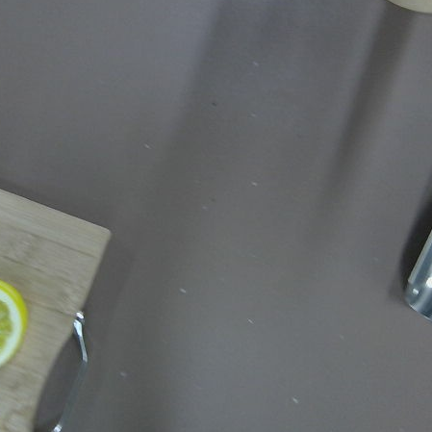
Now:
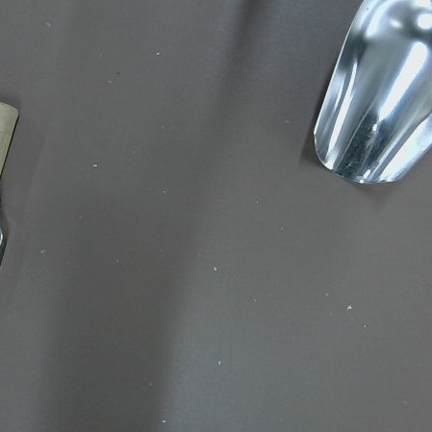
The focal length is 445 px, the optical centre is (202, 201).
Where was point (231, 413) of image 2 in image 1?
out of view
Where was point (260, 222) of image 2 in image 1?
[345, 358]
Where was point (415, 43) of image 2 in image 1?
out of view
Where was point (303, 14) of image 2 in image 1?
[397, 154]
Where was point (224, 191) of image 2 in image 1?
[311, 325]
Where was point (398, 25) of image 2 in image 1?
out of view
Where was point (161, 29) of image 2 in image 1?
[257, 158]
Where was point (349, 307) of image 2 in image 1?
out of view
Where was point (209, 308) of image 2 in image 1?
out of view
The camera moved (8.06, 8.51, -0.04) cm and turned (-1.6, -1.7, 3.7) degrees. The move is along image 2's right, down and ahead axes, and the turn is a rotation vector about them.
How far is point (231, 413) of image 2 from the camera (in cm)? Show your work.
In image 1: out of view, so can't triangulate
Depth: about 33.1 cm
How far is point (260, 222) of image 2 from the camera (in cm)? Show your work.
In image 1: (345, 358)
Lens distortion: small
Corrected for the turn = (345, 358) rotated by (1.6, 1.7, -3.7) degrees = (368, 336)
Shift in y = 336 - 222 = 114 px
Pixels from centre = 336 - 201 = 135 px
Depth = (focal length * move down - pixels from centre * move ahead) / shift = (445 * 8.51 - 135 * (-0.04)) / 114 = (3786.95 - (-5.4)) / 114 = 3792.35 / 114 = 33.3 cm
